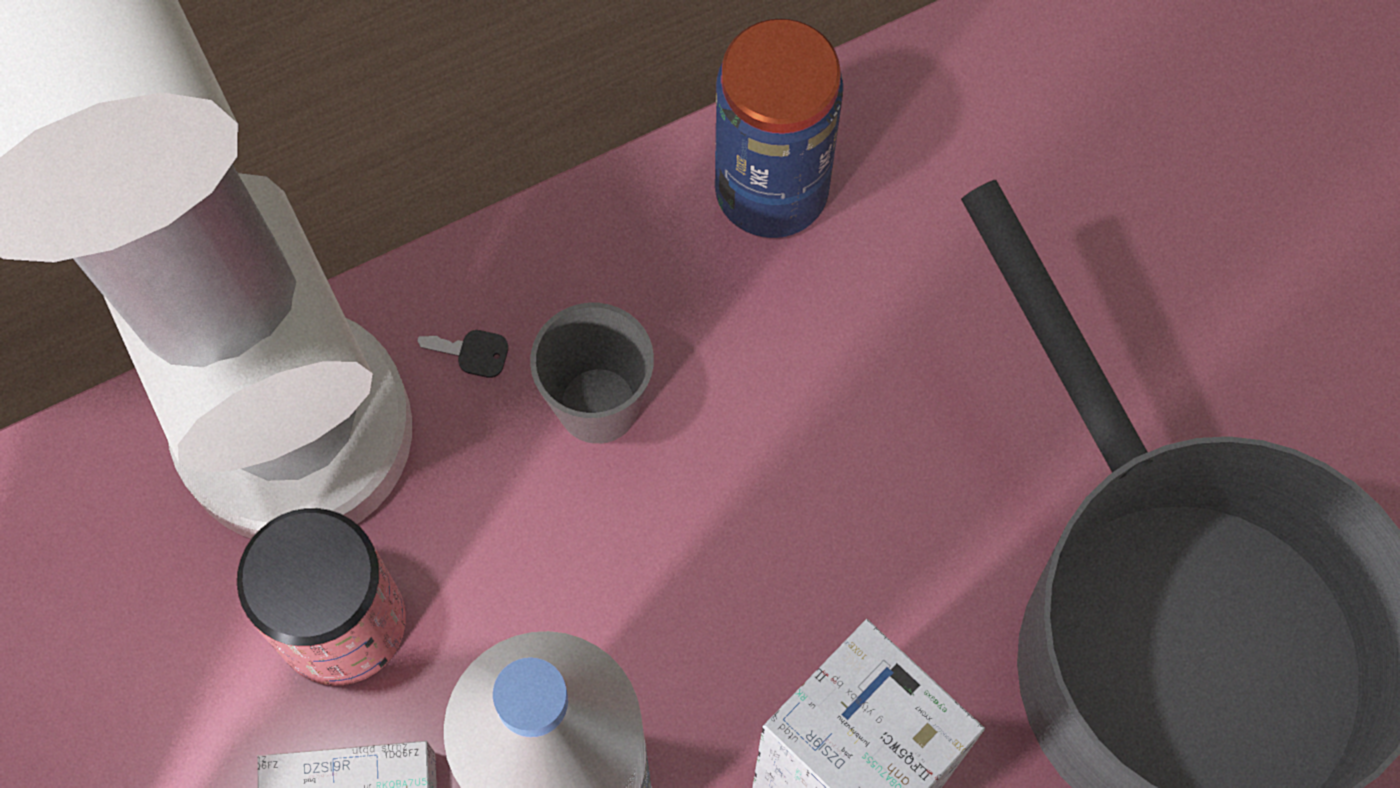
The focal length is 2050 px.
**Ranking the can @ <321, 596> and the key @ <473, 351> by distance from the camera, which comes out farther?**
the key

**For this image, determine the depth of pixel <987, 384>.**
121.2cm

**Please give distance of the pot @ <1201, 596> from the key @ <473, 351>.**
44.5cm

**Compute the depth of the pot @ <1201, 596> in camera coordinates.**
116.5cm

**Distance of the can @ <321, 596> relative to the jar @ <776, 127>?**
34.6cm

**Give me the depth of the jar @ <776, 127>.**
110.5cm

